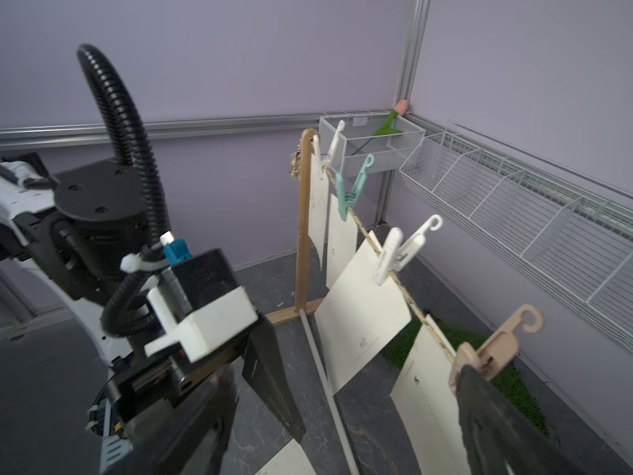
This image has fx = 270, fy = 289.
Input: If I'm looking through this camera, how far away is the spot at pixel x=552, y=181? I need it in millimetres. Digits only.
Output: 467
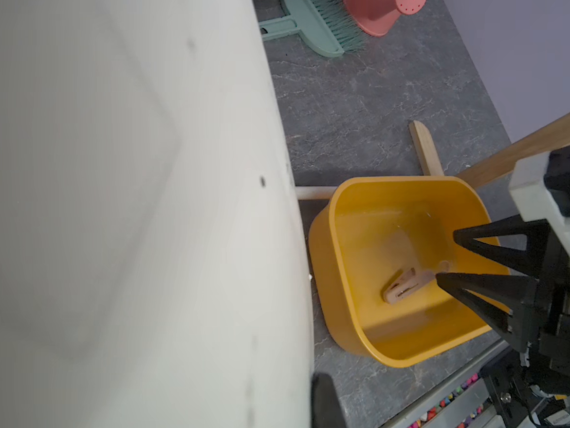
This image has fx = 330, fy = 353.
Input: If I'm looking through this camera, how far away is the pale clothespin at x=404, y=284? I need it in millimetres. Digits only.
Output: 373
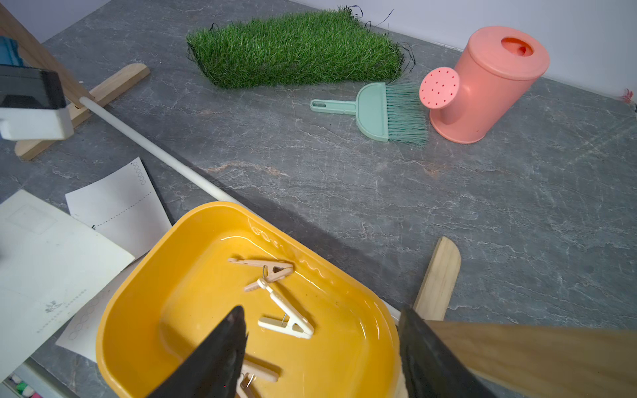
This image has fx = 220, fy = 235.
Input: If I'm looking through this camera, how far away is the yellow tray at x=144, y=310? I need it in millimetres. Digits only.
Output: 226
